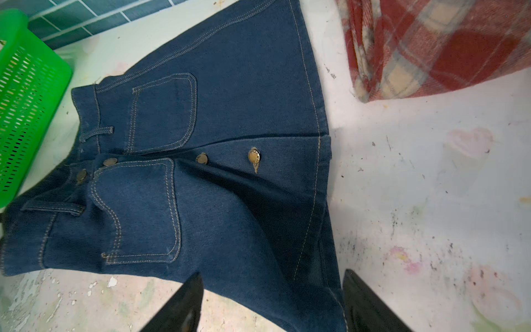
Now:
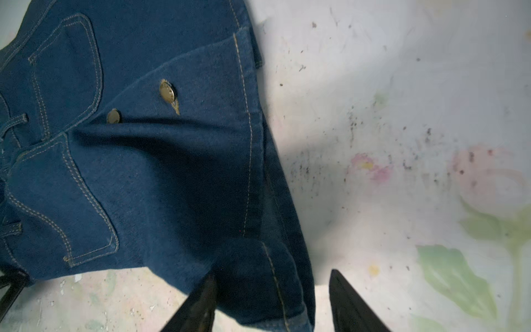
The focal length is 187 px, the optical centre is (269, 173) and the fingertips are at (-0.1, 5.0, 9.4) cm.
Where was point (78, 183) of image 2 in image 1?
[169, 198]
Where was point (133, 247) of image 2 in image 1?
[188, 263]
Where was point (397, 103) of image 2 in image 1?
[429, 218]
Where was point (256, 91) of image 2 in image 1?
[324, 177]
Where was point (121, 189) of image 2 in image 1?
[201, 212]
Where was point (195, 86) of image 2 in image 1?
[279, 160]
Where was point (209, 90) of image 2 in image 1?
[289, 166]
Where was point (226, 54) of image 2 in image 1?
[309, 146]
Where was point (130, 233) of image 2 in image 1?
[191, 250]
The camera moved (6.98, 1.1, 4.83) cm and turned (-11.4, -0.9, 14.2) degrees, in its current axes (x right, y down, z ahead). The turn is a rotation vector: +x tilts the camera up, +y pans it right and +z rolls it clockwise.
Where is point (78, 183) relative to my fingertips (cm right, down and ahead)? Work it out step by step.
Match in image 1: (169, 198)
Lens distortion: small
Without the rotation = (169, 198) rotated by (11.4, 0.9, -14.2) degrees = (179, 184)
Disparity in x = 179 - 78 = 101 px
Pixels from centre = 179 - 269 = -90 px
Depth = (focal length * move right - pixels from centre * move ahead) / disparity = (187 * 6.98 - (-90) * 4.83) / 101 = (1305.26 - (-434.7)) / 101 = 1739.96 / 101 = 17.2 cm
Right of the camera = (x - centre x) * depth / focal length = (78 - 269) * 17.2 / 187 = -17.6 cm
Down from the camera = (y - centre y) * depth / focal length = (183 - 173) * 17.2 / 187 = 0.9 cm
From the fingertips = (right, down, depth) - fingertips = (-17.6, 0.9, 17.2) - (-0.1, 5.0, 9.4) = (-17.5, -4.1, 7.8) cm
Is that point where the fingertips would close? no
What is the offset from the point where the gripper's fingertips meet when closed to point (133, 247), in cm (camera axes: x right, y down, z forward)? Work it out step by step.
Match in image 1: (188, 263)
Lens distortion: small
Without the rotation = (188, 263) rotated by (11.4, 0.9, -14.2) degrees = (216, 235)
Disparity in x = 216 - 133 = 83 px
Pixels from centre = 216 - 269 = -53 px
Depth = (focal length * move right - pixels from centre * move ahead) / disparity = (187 * 6.98 - (-53) * 4.83) / 83 = (1305.26 - (-255.99)) / 83 = 1561.25 / 83 = 18.8 cm
Right of the camera ≈ -13.8 cm
Down from the camera ≈ 7.0 cm
From the fingertips = (right, down, depth) - fingertips = (-13.8, 7.0, 18.8) - (-0.1, 5.0, 9.4) = (-13.7, 2.0, 9.4) cm
Is that point where the fingertips would close? no
